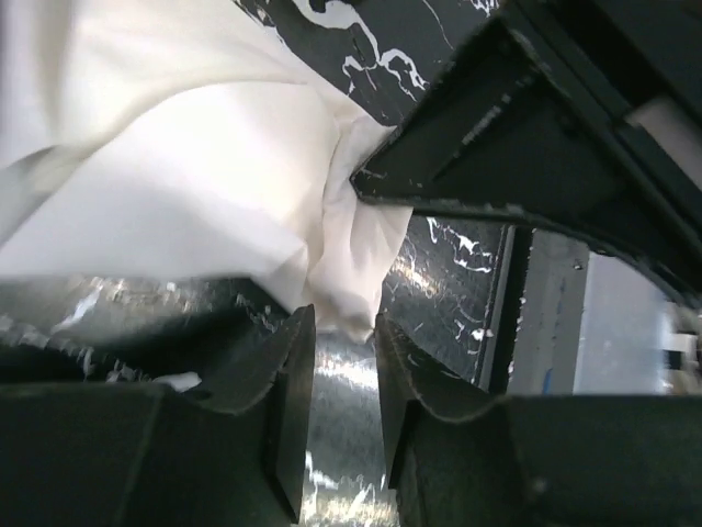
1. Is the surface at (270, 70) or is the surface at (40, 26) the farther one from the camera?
surface at (270, 70)
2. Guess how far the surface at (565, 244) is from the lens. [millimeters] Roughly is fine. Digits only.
361
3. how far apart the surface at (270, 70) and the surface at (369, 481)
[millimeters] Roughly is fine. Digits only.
175
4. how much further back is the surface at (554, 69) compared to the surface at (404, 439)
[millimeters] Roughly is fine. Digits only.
34
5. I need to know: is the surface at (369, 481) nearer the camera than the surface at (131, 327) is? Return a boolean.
False
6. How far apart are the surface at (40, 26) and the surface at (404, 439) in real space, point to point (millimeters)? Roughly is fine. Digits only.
127
